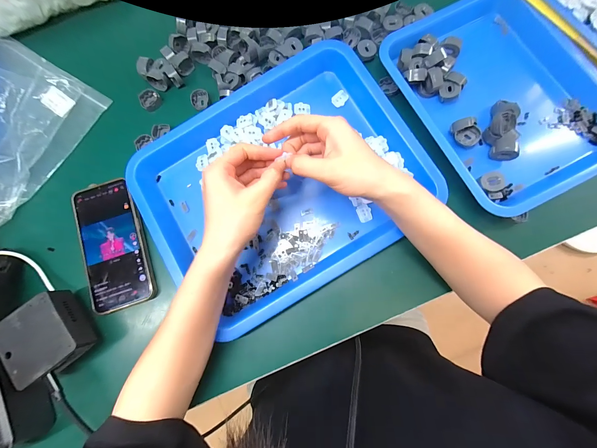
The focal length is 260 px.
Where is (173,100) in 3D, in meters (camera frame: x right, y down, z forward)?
(-0.191, -0.190, 0.402)

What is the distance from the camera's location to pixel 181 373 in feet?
0.800

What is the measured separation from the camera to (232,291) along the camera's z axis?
0.318m

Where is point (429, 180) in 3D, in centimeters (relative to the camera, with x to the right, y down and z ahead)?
(15.8, -5.2, 31.4)

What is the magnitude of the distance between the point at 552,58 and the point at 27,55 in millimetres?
765

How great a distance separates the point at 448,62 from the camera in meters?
0.346

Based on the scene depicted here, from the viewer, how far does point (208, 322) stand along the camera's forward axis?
0.251 metres

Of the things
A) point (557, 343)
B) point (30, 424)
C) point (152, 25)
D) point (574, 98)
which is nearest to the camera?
point (557, 343)

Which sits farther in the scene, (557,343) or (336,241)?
(336,241)

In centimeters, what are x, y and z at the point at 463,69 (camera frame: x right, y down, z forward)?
(23.5, -22.0, 37.3)

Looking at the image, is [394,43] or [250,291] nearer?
[250,291]

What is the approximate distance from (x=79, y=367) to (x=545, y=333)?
0.497 metres

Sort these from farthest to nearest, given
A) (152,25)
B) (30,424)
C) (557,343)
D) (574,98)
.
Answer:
(152,25) > (574,98) > (30,424) > (557,343)

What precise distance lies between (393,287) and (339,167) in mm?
172

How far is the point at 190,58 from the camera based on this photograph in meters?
0.385

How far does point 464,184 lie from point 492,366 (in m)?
0.194

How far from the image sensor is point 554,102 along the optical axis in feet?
1.147

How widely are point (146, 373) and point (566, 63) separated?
2.006 feet

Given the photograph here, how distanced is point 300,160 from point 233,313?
7.81 inches

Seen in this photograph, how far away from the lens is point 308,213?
333 millimetres

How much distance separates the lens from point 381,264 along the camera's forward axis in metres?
0.319

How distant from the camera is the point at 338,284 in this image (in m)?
0.323

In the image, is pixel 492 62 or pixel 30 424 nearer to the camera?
pixel 30 424
